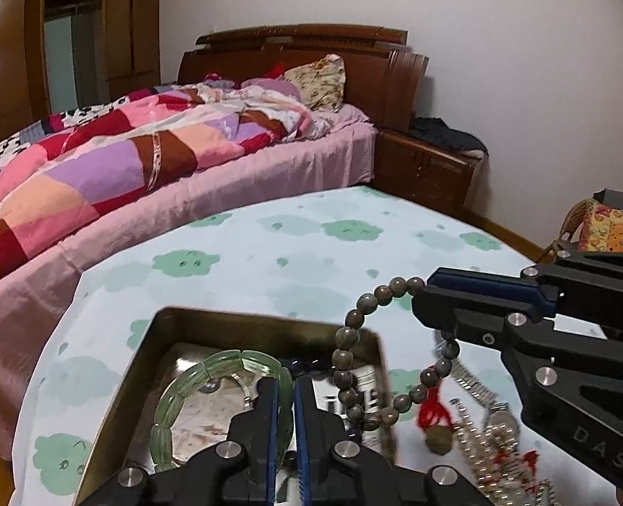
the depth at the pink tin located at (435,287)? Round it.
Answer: Not in view
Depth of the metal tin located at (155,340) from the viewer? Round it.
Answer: 0.18m
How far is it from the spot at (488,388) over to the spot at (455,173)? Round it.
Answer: 1.38m
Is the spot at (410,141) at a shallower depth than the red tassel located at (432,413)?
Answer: No
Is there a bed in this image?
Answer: Yes
